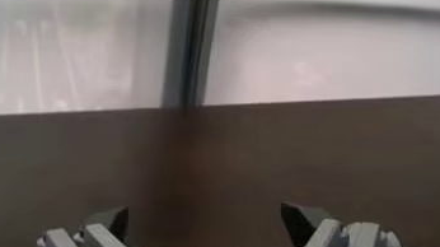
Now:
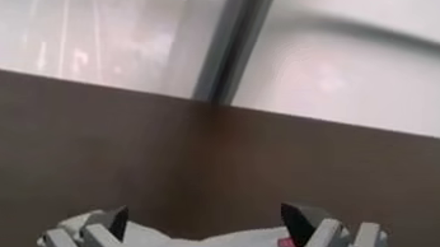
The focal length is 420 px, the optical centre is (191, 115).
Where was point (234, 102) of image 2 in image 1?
[205, 102]
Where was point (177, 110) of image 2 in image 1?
[147, 121]
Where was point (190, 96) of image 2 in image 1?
[159, 104]
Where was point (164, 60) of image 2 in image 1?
[129, 76]
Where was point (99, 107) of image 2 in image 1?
[65, 135]
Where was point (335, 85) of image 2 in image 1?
[303, 68]
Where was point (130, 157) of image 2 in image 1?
[105, 177]
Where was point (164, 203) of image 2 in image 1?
[148, 215]
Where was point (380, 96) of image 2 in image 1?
[350, 69]
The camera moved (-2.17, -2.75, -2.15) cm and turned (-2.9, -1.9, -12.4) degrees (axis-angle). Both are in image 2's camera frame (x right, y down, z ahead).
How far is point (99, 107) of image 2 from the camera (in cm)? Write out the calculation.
Match in image 1: (65, 135)
Lens distortion: small
Without the rotation = (65, 135) rotated by (2.9, 1.9, 12.4) degrees = (81, 88)
Shift in y = 88 - 107 = -19 px
Pixels from centre = 88 - 115 = -27 px
Depth = (focal length * move down - pixels from centre * move ahead) / shift = (420 * (-2.75) - (-27) * (-2.15)) / (-19) = (-1155 - 58.05) / (-19) = -1213.05 / (-19) = 63.8 cm
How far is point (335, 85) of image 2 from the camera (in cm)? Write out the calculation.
Match in image 1: (303, 68)
Lens distortion: small
Without the rotation = (303, 68) rotated by (2.9, 1.9, 12.4) degrees = (329, 73)
Shift in y = 73 - 85 = -12 px
Pixels from centre = 73 - 115 = -42 px
Depth = (focal length * move down - pixels from centre * move ahead) / shift = (420 * (-2.75) - (-42) * (-2.15)) / (-12) = (-1155 - 90.3) / (-12) = -1245.3 / (-12) = 103.8 cm
